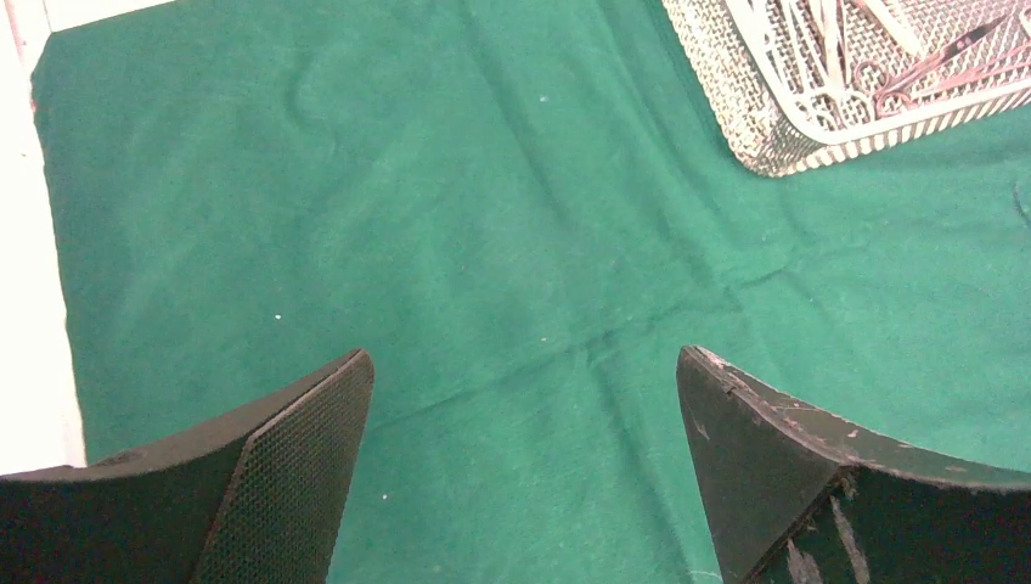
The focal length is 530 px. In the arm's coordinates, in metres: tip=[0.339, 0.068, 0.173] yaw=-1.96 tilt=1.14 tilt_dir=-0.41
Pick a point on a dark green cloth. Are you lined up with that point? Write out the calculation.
Dark green cloth: at (423, 181)
Spot straight below the gripper: (512, 398)
Error right in the picture ~ -0.056 m
Error up in the picture ~ 0.129 m
Picture right, in the arm's axes = (cos(yaw), sin(yaw)) = (cos(-1.96), sin(-1.96)) = (-0.379, -0.925)
Picture up, in the arm's axes = (-sin(yaw), cos(yaw)) = (0.925, -0.379)
Move = error right * picture right + error up * picture up = -0.056 * (-0.379, -0.925) + 0.129 * (0.925, -0.379) = (0.141, 0.003) m
Target = tip + move = (0.339, 0.068) + (0.141, 0.003) = (0.480, 0.071) m
Length of the move = sqrt(0.141**2 + 0.003**2) = 0.141 m
Lined up (within 0.02 m)? 0.141 >= 0.02, so no
